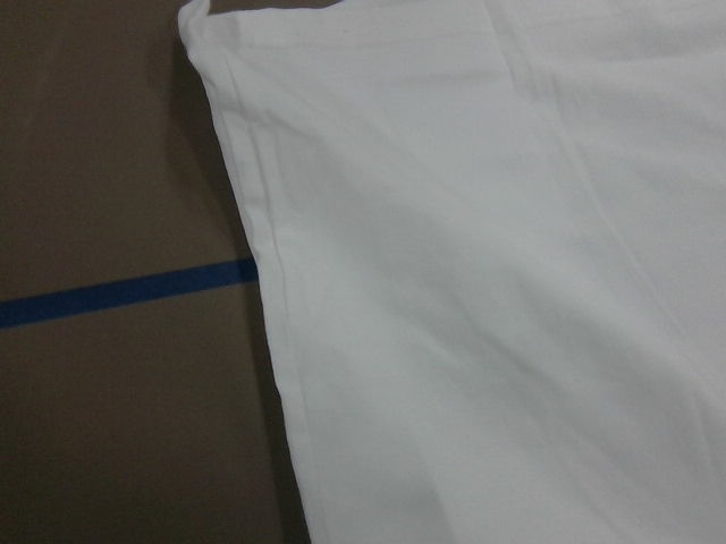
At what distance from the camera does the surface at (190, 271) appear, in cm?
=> 20.3 cm
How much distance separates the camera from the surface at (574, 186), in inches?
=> 9.7 in
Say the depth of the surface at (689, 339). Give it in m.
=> 0.228 m
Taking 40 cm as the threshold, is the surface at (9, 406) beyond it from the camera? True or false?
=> false
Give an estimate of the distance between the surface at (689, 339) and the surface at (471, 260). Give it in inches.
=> 4.1 in
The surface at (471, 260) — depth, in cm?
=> 21.5 cm
